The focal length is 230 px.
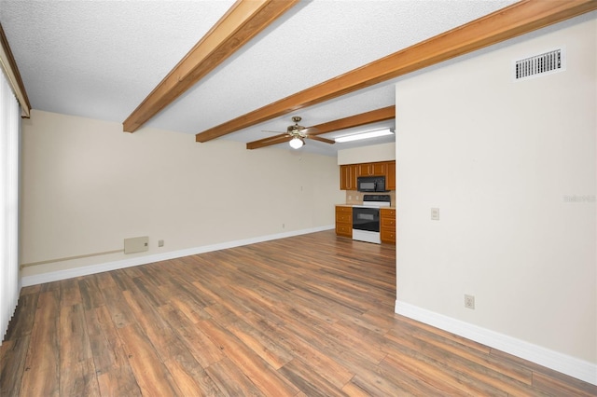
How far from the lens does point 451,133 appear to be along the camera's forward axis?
2.21 meters

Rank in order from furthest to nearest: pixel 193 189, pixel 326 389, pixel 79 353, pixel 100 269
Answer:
pixel 193 189 > pixel 100 269 > pixel 79 353 > pixel 326 389

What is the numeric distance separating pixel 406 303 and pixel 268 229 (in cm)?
441

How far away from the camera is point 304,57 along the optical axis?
2.09 m

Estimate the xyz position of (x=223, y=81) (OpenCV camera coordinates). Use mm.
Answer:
(-838, -1306, 2570)

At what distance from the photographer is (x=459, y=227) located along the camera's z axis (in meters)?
2.18

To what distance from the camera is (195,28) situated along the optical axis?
1730mm

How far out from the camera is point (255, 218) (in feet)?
20.1

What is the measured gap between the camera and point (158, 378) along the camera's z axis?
167 centimetres

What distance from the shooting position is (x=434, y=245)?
2.32 m

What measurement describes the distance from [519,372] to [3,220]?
4.35 metres

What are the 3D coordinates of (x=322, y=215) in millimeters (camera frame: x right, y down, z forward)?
(811, 588, 7852)

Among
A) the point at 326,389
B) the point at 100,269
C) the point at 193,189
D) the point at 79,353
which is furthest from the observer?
the point at 193,189

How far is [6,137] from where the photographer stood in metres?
2.14

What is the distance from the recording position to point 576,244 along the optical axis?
1679 mm

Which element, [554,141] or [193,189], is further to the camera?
[193,189]

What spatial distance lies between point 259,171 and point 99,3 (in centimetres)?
477

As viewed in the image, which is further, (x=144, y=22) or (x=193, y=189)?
(x=193, y=189)

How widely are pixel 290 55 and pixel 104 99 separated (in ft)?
8.71

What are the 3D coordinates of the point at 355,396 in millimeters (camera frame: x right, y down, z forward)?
(374, 1292, 1501)

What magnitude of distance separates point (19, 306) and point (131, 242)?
160 centimetres

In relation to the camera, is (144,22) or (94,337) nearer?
(144,22)

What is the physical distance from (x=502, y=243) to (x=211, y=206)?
504 cm
